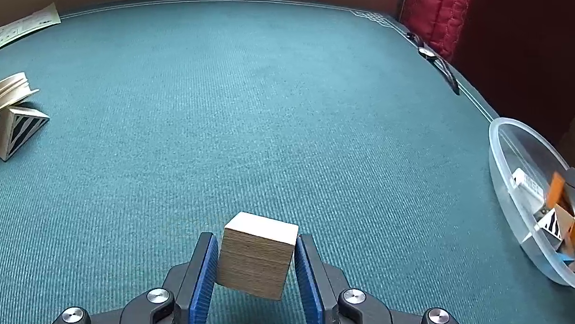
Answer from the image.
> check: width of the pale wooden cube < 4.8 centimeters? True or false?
true
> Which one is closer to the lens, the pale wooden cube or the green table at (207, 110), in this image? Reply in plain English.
Between the green table and the pale wooden cube, the nearer to the camera turns out to be the pale wooden cube.
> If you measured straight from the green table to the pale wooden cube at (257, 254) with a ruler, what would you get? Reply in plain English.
As the crow flies, the green table to the pale wooden cube is 14.9 centimeters.
